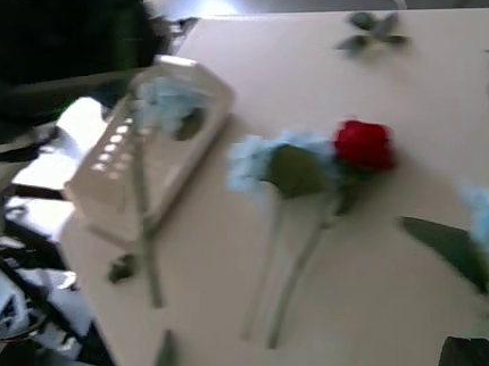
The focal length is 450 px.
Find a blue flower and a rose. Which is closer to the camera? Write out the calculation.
Blue flower: at (168, 104), depth ~ 91.1 cm
Rose: at (362, 147), depth ~ 54.3 cm
Comparison: 54.3 < 91.1
Closer: rose
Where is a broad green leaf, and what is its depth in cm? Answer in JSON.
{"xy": [461, 250], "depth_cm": 39.6}
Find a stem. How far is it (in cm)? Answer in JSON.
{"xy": [307, 252], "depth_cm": 58.7}
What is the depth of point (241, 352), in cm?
57.8
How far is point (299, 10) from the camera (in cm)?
233.9
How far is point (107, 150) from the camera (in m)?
1.024
